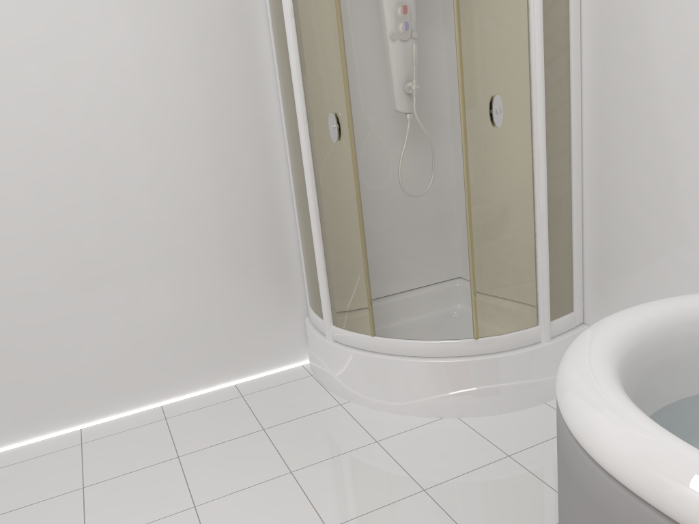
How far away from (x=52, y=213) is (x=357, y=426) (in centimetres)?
145

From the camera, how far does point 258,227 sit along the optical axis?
272 cm

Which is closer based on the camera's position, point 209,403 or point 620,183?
point 620,183

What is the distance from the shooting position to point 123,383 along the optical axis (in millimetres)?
2604

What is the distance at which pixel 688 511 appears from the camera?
86 cm

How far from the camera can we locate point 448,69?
2.91 meters

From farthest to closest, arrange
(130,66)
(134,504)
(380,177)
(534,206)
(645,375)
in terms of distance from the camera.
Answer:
(380,177), (130,66), (534,206), (134,504), (645,375)

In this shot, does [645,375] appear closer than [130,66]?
Yes

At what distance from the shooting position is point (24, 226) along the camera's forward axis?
7.64ft

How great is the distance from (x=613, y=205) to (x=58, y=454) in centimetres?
231

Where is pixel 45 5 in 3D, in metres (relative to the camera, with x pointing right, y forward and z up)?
(-1.11, 2.21, 0.94)

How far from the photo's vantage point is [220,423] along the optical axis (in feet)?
8.11

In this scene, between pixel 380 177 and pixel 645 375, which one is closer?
pixel 645 375

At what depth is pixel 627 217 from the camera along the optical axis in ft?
7.01

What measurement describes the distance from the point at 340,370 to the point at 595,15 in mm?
1633

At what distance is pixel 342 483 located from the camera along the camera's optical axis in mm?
1999

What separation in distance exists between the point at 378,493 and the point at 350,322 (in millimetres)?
721

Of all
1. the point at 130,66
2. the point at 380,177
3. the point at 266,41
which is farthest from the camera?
the point at 380,177

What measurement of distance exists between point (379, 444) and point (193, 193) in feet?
4.20

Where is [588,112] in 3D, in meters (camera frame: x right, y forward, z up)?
(0.87, 2.20, 0.54)

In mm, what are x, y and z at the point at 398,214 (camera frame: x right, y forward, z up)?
(239, 2969, 233)

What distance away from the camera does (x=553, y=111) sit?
214cm

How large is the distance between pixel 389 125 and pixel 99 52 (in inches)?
50.2
